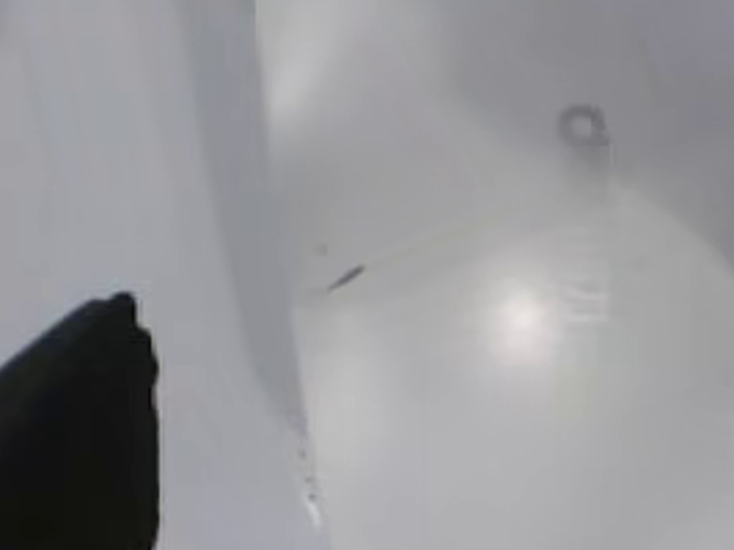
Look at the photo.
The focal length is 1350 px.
### Along the viewing direction, how far away is point <45, 312> (cm)? Tell me briefly.
Point <45, 312> sits about 18.7 cm away.

### Give me the range from the camera to point <419, 59>. In cm, please. Tell me briefly.
I'd say 12.5 cm.

### Is point <515, 182> located more distant from the camera compared to point <235, 312>?
no

### Estimate how far point <674, 430> lies from point <419, 59> in the physical scene. In cm, please. Tell me briefly.
About 4.8 cm apart.

### Let me know the depth of point <674, 430>. In cm, please. Tell me briefly.
It's 14.1 cm away.

